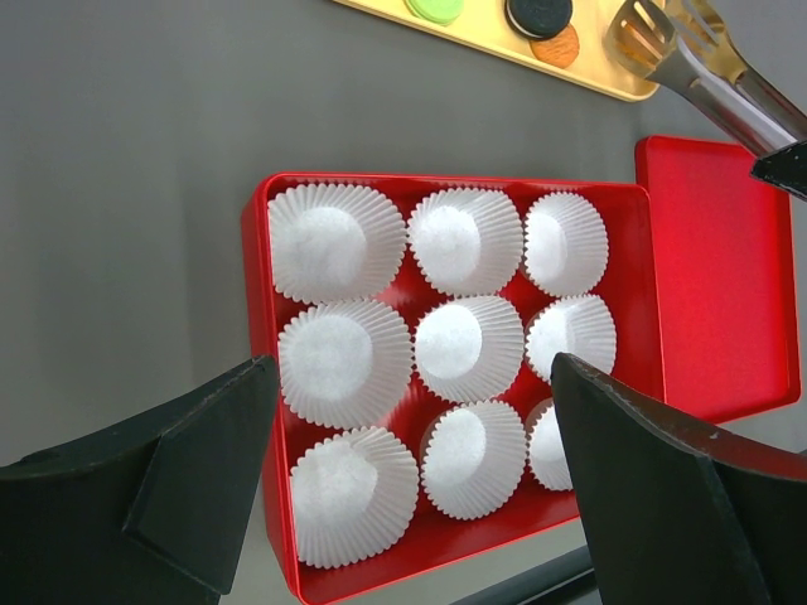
How far forward is the yellow tray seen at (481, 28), measured from the fingertips along where the gripper points?
279mm.

Fingertips to the red lid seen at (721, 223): how far?
416mm.

What left-right shift would put the TCP in line with the yellow tray?
Right by 45mm.

